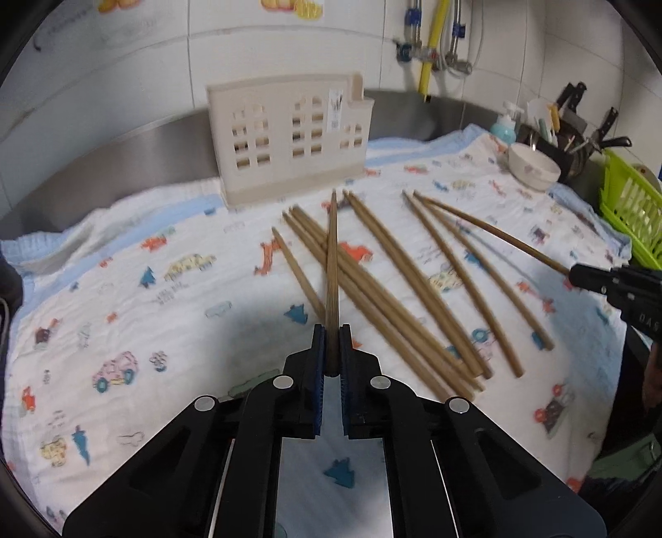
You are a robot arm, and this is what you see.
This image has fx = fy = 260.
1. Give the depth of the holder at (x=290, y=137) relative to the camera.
I'd estimate 23.8 cm.
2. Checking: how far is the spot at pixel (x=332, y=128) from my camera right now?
It's roughly 25.5 cm from the lens.
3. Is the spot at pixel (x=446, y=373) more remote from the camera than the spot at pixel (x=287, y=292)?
no
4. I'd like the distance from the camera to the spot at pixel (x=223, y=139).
The spot at pixel (x=223, y=139) sits about 20.9 cm away.
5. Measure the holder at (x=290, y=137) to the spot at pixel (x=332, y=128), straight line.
Around 5.1 cm, point to point.
